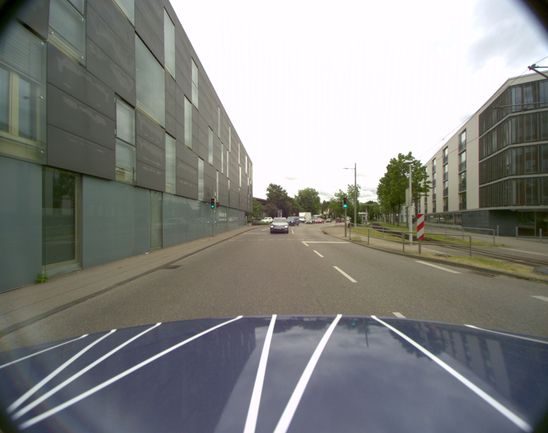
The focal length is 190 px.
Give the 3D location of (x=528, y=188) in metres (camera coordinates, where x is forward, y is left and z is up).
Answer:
(19.13, -25.15, 3.02)

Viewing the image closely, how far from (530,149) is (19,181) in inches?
1191

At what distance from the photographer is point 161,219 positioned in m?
9.89

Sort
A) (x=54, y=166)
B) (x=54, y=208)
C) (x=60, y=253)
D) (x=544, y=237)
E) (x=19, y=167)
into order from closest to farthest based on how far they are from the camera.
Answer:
(x=19, y=167), (x=54, y=166), (x=60, y=253), (x=54, y=208), (x=544, y=237)

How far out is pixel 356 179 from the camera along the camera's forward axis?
93.5 ft

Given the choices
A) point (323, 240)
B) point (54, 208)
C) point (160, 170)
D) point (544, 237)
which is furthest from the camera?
point (544, 237)

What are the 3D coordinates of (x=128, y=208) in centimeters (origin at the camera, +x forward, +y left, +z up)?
(773, 588, 39)

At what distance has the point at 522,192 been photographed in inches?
651

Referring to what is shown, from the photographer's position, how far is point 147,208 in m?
8.82

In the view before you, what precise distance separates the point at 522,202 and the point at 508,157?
4.06 m

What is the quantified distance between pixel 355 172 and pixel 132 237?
92.6ft

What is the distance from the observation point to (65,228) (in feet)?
18.3

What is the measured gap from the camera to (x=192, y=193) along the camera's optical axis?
13.0 m

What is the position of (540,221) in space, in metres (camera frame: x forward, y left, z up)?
(19.20, -26.51, -0.27)

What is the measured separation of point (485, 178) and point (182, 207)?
96.4 feet

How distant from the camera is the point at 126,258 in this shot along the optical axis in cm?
763

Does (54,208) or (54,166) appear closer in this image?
(54,166)

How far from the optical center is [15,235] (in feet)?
14.6

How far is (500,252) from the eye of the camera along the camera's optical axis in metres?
9.26

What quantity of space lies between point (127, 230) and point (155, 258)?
5.16 feet

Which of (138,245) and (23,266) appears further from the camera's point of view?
(138,245)

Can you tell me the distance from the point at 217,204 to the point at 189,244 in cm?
469
